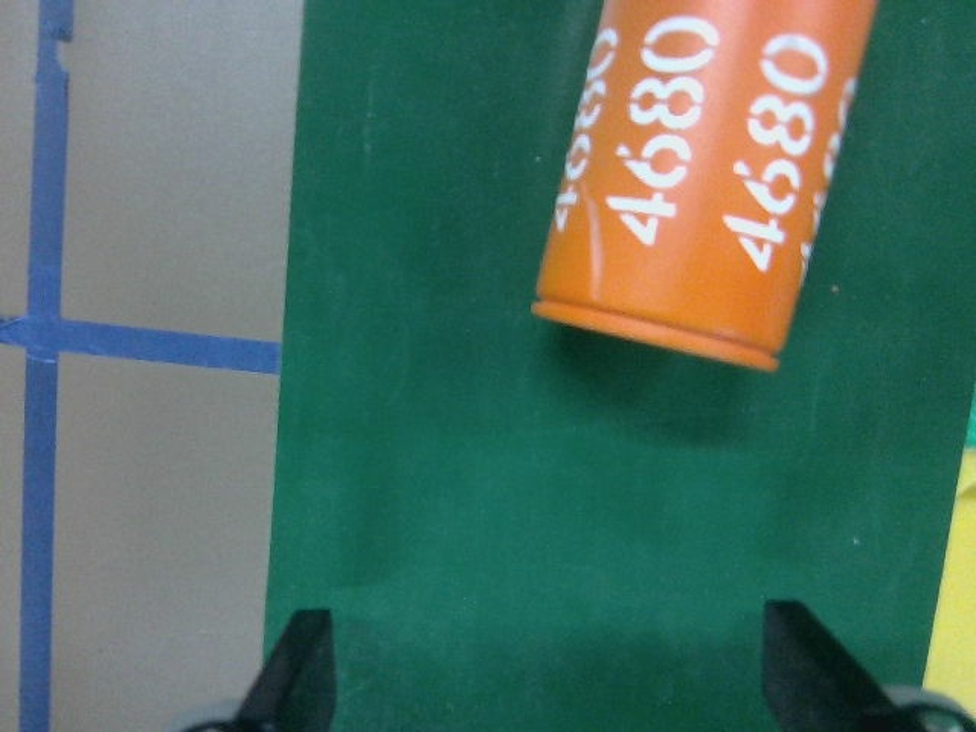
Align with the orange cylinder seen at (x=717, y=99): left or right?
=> right
